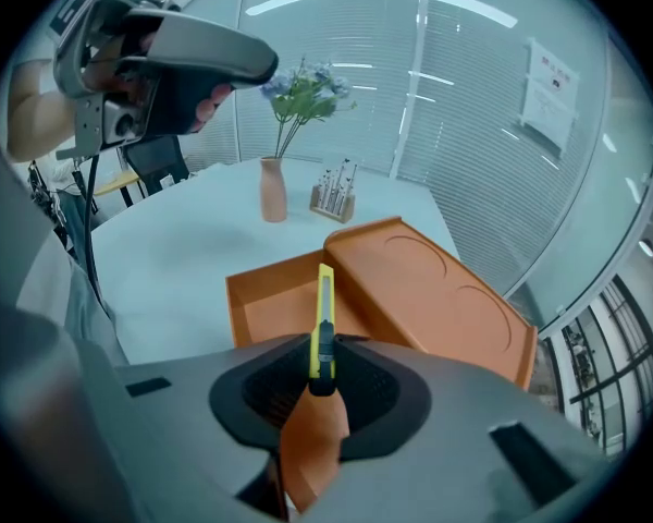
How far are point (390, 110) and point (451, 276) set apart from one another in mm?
842

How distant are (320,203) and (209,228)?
27.1 cm

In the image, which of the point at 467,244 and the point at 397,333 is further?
the point at 467,244

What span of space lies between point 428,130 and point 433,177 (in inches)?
9.18

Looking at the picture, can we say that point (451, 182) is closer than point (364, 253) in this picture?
No

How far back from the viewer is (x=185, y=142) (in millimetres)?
1141

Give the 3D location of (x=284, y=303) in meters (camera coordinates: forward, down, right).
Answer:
(0.203, 0.054, -0.053)

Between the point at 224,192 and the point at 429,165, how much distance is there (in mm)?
917

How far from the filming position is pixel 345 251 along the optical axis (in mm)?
190

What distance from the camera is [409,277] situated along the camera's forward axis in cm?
16.8

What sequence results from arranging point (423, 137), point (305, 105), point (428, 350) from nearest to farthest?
point (428, 350) → point (305, 105) → point (423, 137)

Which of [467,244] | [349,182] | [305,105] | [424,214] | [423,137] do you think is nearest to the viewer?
[305,105]

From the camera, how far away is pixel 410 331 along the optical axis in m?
0.124

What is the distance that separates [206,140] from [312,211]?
1.571 m

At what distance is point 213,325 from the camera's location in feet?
0.568

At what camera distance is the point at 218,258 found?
0.256 meters

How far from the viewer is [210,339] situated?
0.159 metres

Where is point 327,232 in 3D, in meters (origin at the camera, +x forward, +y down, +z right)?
(0.343, -0.061, 0.001)

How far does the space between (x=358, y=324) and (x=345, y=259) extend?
0.251ft

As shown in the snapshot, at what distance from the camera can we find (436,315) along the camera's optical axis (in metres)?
0.135

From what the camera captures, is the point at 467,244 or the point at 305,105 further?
the point at 467,244

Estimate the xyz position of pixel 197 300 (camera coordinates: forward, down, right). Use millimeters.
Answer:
(193, 57, -181)

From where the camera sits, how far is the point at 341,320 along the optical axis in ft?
0.623
